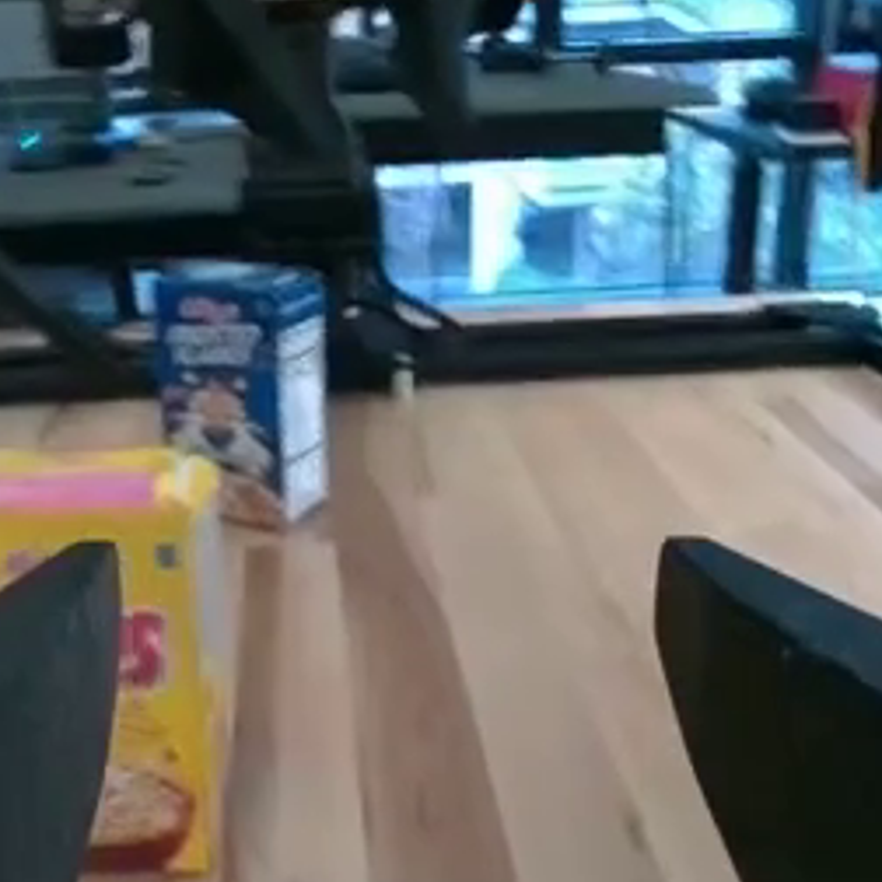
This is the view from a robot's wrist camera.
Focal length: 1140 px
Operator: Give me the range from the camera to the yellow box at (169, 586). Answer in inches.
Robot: 12.4
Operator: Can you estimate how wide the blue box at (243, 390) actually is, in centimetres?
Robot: 8.4
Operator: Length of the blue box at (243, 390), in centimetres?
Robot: 12.7
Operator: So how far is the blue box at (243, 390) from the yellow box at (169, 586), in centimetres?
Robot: 24.1
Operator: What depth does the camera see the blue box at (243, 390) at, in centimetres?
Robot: 54.9
